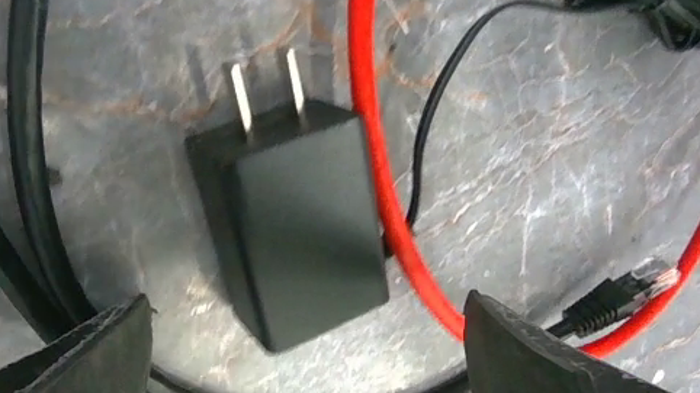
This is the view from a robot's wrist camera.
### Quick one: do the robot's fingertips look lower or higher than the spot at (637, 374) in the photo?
higher

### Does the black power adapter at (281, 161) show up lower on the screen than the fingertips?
no

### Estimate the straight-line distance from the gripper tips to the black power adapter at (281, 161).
40 mm

